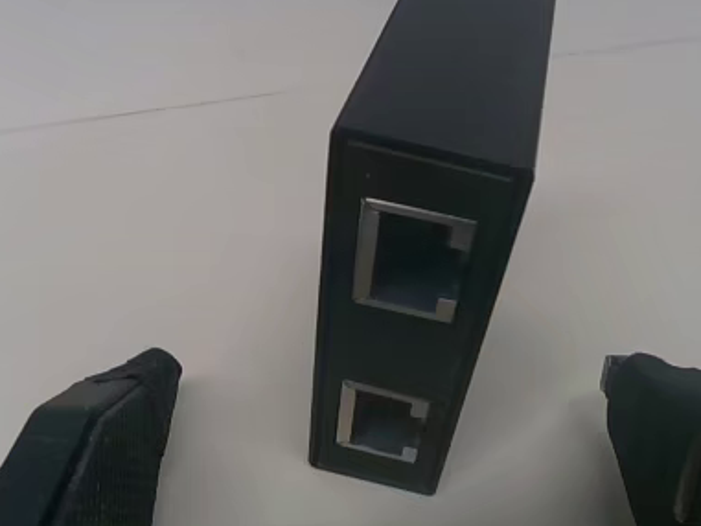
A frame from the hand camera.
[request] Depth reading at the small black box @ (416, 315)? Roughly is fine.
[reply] In camera coordinates, the small black box @ (416, 315) has a depth of 8 cm.
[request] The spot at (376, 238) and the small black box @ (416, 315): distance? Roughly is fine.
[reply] The segment joining the spot at (376, 238) and the small black box @ (416, 315) has a length of 1 cm.
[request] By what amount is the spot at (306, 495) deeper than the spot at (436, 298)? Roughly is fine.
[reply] Taking the spot at (436, 298) as the reference, the spot at (306, 495) is farther away by 3 cm.
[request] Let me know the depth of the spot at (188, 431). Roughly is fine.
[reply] The camera is separated from the spot at (188, 431) by 11 cm.
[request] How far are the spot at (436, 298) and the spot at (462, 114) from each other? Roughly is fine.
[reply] The actual distance between the spot at (436, 298) and the spot at (462, 114) is close to 2 cm.
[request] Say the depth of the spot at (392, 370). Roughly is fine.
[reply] The range from the camera to the spot at (392, 370) is 8 cm.
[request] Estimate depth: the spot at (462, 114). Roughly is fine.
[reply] Measured from the camera, the spot at (462, 114) is 7 cm away.
